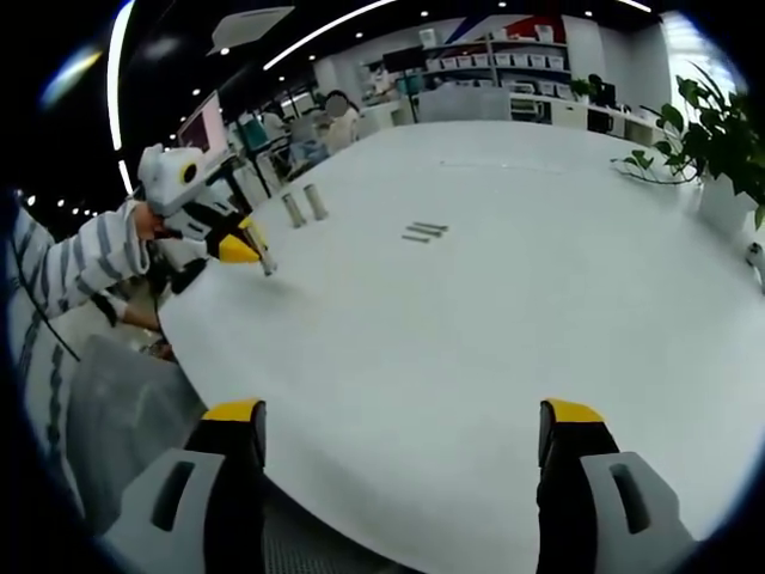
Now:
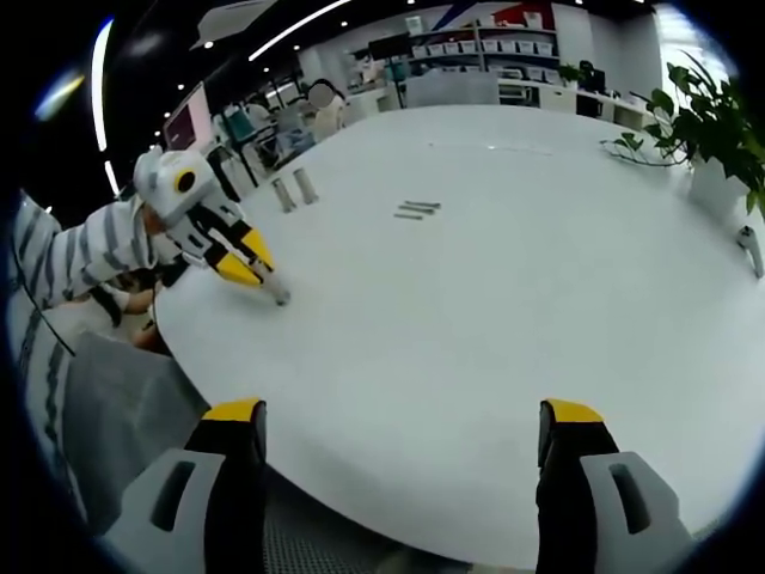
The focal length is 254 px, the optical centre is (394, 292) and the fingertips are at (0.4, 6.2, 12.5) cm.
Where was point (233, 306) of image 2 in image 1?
[239, 316]
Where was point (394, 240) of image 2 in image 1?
[401, 261]
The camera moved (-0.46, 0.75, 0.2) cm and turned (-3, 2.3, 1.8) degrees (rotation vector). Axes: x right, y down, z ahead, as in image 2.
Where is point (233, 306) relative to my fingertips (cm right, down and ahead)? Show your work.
In image 1: (239, 316)
Lens distortion: too large to triangulate
Estimated depth ≈ 27.8 cm
Right of the camera ≈ -20.7 cm
Down from the camera ≈ 1.8 cm
From the fingertips = (right, down, depth) − fingertips = (-20.7, 1.8, 27.8) − (0.4, 6.2, 12.5) = (-21.1, -4.4, 15.3) cm
Is that point where the fingertips would close? no
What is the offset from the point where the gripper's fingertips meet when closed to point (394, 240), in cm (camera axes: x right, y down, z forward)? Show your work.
In image 1: (401, 261)
Lens distortion: small
Without the rotation = (401, 261) rotated by (3, -2.3, -1.8) degrees = (390, 247)
Disparity in y = 247 − 240 = 7 px, too small to triangulate
Estimated depth ≈ 27.9 cm
Right of the camera = (x − centre x) × depth ÷ focal length = (394 − 394) × 27.9 ÷ 254 = 0.0 cm
Down from the camera = (y − centre y) × depth ÷ focal length = (240 − 292) × 27.9 ÷ 254 = -5.7 cm
From the fingertips = (right, down, depth) − fingertips = (0.0, -5.7, 27.9) − (0.4, 6.2, 12.5) = (-0.4, -11.9, 15.4) cm
Is that point where the fingertips would close? no
